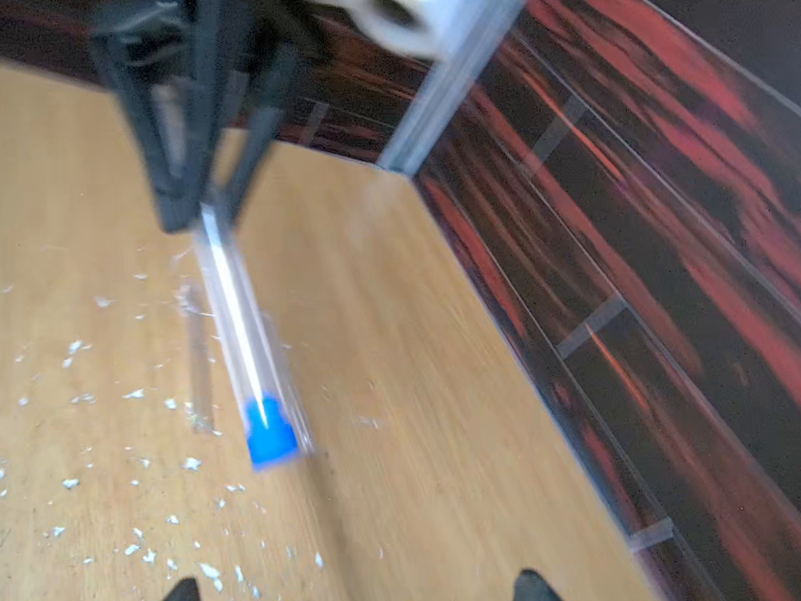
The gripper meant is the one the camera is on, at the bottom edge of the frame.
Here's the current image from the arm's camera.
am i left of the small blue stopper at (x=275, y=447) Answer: no
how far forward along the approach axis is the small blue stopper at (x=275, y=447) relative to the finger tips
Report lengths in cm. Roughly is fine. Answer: ~6 cm
